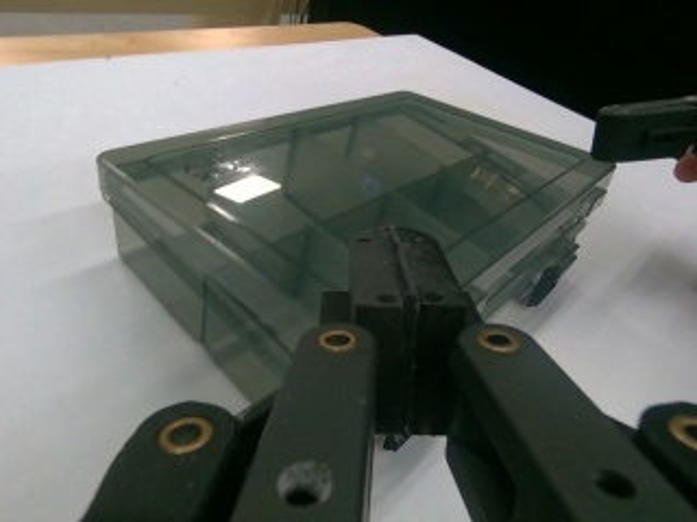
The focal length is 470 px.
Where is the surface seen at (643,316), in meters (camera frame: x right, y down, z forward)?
(0.160, 0.030, 0.258)

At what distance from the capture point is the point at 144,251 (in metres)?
0.17

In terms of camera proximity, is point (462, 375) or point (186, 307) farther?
point (186, 307)

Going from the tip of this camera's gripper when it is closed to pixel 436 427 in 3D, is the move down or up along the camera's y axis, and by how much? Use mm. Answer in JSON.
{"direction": "down", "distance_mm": 28}

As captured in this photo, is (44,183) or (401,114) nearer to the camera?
(44,183)

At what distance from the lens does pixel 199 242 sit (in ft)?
0.50

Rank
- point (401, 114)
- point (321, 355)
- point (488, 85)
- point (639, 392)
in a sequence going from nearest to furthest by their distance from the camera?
point (321, 355) < point (639, 392) < point (401, 114) < point (488, 85)

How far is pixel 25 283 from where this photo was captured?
17.6 cm

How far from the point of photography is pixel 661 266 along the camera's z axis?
0.996 feet

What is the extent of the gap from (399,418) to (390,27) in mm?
1345

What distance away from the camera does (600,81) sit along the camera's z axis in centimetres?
90.8

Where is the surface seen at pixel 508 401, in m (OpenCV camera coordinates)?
(0.020, 0.018, 0.061)

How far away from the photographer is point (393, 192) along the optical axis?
214 mm

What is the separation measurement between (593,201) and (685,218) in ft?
0.59

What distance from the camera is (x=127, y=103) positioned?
29.6 centimetres

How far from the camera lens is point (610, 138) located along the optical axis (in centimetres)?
22.0

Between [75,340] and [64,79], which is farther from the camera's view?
[64,79]

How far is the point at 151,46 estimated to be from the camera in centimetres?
42.8

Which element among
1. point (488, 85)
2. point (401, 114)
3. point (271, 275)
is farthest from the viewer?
point (488, 85)

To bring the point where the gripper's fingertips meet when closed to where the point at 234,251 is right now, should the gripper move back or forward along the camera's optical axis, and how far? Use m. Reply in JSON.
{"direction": "forward", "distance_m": 0.044}

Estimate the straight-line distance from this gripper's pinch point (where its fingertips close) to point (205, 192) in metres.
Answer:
0.10

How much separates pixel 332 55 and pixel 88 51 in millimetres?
216

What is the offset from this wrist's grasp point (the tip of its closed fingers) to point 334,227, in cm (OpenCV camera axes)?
(-1.3, -1.5, 7.4)

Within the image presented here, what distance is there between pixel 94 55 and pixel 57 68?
0.299 ft

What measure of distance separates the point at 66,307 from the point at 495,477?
164mm

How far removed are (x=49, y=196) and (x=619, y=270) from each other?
1.028 feet

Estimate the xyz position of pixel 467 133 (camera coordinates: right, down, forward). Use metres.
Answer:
(0.068, -0.074, 0.274)
